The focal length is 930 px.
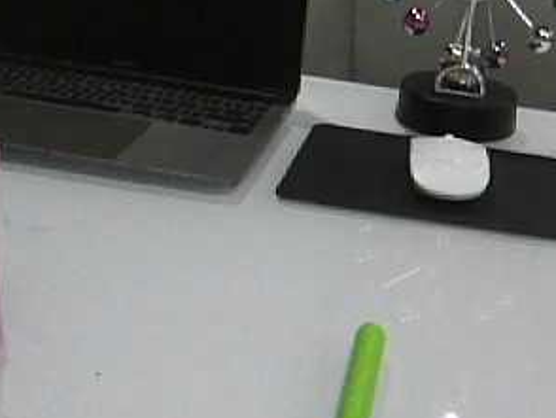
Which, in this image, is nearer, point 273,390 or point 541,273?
point 273,390

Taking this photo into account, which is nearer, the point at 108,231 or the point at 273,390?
the point at 273,390

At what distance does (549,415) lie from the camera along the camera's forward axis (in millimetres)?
427

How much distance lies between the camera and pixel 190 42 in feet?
2.713

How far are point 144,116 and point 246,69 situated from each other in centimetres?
12.3

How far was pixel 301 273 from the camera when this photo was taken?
54.2 centimetres

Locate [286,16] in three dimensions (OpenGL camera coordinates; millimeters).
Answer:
(8, 162, -805)

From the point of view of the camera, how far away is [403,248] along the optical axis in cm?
58.2

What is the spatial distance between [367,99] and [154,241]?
0.353 metres

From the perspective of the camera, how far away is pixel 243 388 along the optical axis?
1.429ft

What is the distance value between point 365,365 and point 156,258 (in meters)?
0.166

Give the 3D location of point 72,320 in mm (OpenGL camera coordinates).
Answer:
(-102, -57, -484)

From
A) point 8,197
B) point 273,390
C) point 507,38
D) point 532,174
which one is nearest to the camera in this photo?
point 273,390

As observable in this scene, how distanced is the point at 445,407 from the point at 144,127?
0.371 metres

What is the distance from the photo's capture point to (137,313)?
493 mm

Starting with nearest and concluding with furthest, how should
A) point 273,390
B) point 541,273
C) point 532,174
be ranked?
point 273,390, point 541,273, point 532,174

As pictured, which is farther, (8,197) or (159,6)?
(159,6)

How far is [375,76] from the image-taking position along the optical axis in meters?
1.060

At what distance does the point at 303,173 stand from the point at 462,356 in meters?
0.245

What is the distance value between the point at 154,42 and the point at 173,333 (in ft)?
1.362

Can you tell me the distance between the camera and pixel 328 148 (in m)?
0.730

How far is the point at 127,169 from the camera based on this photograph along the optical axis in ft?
2.155

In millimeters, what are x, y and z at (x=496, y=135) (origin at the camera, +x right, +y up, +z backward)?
(186, 64, -785)
